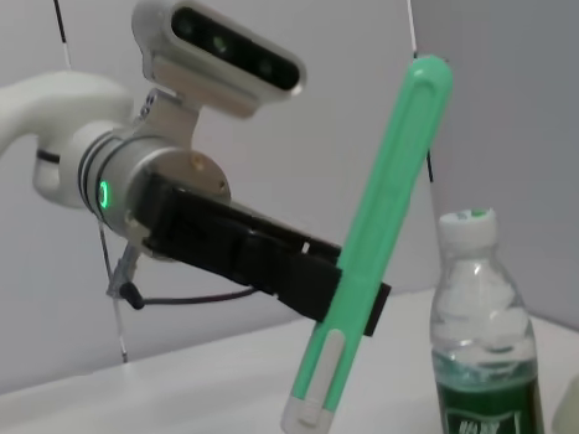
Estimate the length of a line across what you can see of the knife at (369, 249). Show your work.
Real size: about 2.1 cm
Edges: (346, 241), (390, 257)
Size in the image = sqrt((390 - 346)^2 + (257 - 241)^2) = 47 px
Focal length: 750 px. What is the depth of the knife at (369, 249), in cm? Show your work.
Distance = focal length * real size / size in the image = 750 * 2.1 / 47 = 33.5 cm
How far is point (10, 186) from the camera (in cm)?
80.2
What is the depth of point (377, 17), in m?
0.89
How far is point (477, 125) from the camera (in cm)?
81.8
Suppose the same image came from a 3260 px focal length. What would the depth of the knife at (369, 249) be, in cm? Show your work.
Distance = focal length * real size / size in the image = 3260 * 2.1 / 47 = 145.7 cm
